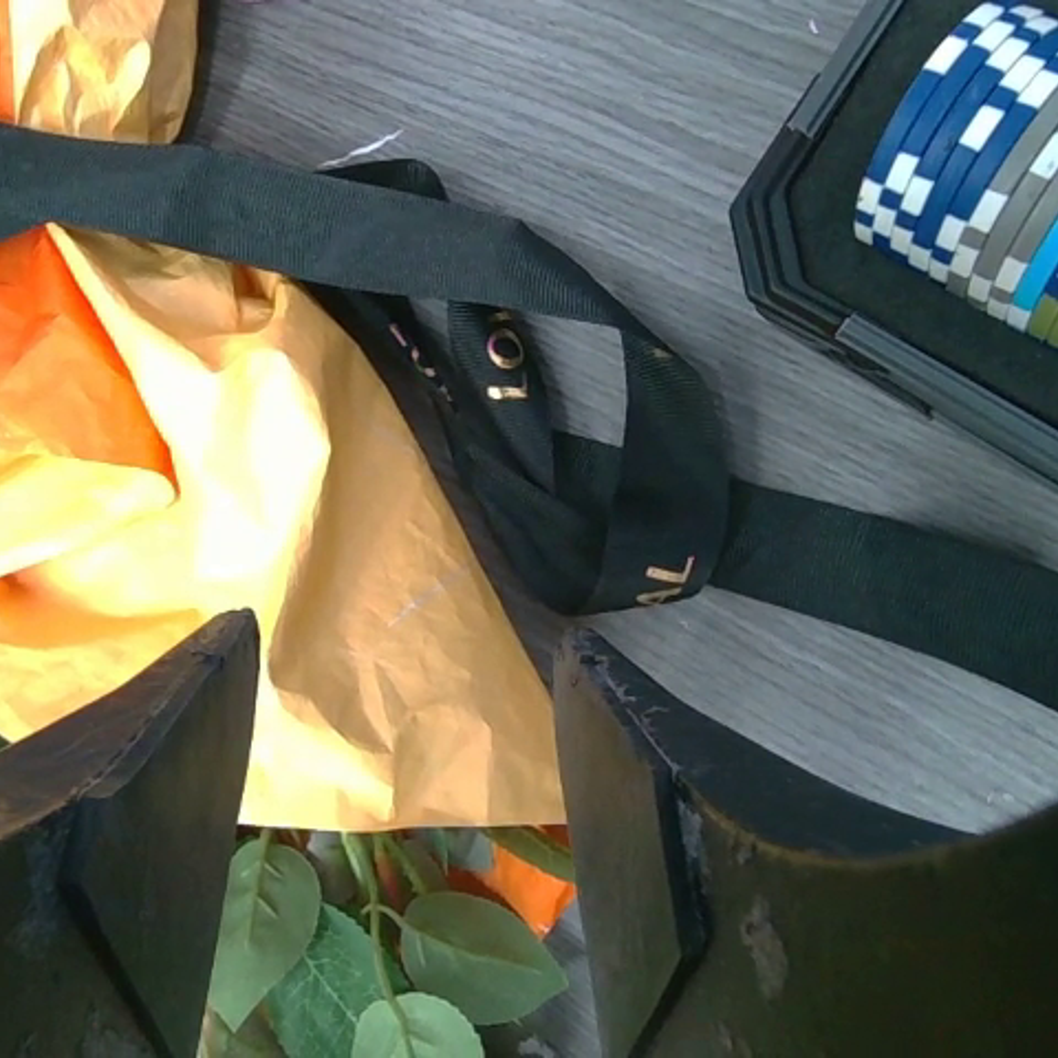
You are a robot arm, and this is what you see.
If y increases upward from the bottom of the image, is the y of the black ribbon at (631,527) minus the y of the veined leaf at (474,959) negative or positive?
positive

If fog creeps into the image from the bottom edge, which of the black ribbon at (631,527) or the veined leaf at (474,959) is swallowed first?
the veined leaf

